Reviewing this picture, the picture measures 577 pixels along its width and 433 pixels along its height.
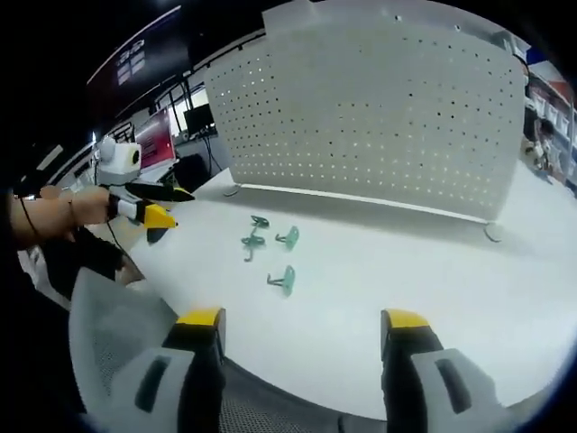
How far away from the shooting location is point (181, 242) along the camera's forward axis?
392mm

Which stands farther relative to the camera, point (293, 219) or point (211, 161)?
point (211, 161)

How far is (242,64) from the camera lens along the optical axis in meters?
0.295

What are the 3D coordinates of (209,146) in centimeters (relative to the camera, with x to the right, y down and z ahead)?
(-116.8, -96.3, 213.0)

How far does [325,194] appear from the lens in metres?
0.439

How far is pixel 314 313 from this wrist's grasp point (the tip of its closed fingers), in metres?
0.119

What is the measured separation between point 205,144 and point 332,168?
7.743 feet

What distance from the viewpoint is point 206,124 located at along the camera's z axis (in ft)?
8.164

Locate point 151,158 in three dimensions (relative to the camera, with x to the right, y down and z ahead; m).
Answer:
(-0.679, -0.287, 0.636)

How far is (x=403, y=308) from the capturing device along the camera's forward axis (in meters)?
0.204

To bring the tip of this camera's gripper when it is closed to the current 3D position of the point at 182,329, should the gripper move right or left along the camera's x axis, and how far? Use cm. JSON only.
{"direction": "left", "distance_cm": 6.9}

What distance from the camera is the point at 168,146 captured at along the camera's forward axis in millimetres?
581

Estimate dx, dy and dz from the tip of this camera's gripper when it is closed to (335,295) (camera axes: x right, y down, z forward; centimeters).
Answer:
(3.7, 4.6, 11.6)

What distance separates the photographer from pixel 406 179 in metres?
0.324

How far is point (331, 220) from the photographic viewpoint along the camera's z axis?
36.7 cm

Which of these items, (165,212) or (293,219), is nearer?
(165,212)

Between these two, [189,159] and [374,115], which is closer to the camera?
[374,115]

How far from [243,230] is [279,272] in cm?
14.4

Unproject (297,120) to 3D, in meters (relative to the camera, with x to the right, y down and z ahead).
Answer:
(-0.005, -0.203, 0.347)

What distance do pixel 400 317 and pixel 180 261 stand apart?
0.402 meters

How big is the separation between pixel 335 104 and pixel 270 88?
142 mm

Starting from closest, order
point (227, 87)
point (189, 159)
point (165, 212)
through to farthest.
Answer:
point (165, 212) < point (227, 87) < point (189, 159)

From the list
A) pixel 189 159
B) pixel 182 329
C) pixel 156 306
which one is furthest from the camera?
pixel 189 159

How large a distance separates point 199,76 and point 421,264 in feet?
18.548

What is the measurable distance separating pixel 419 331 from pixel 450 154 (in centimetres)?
32.5

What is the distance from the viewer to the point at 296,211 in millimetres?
408

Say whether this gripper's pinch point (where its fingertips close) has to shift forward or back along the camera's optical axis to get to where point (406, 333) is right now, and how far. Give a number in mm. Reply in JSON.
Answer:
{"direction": "back", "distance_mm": 59}
